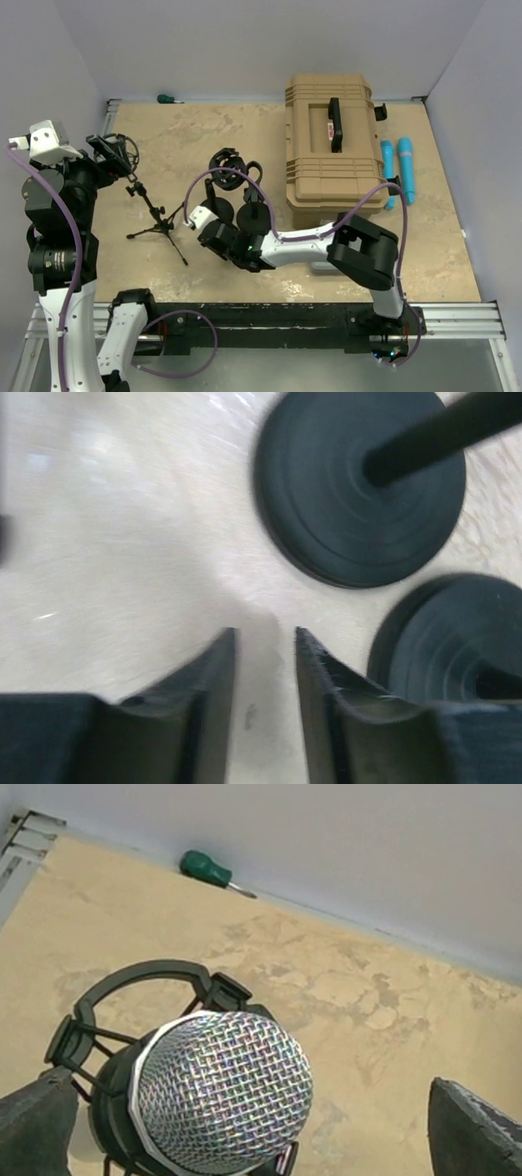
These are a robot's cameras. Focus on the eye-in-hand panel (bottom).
The distance between the camera and the surface at (454,1125) comes out to 12.4 cm.
From the camera, the surface at (237,930) is more distant than the microphone at (219,1093) by 53.8 cm.
The z-distance from the camera to the surface at (38,954) is 62.8 cm.
